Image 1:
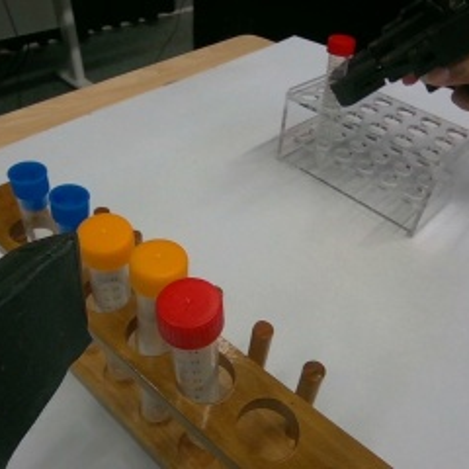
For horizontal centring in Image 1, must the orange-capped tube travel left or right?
right
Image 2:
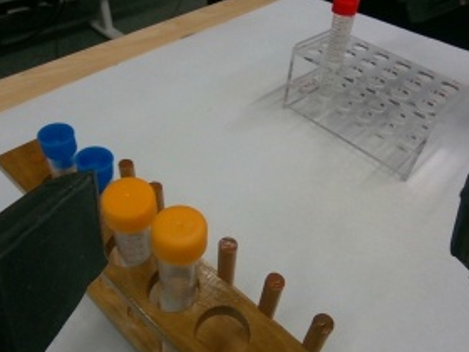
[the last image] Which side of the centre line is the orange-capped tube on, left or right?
left
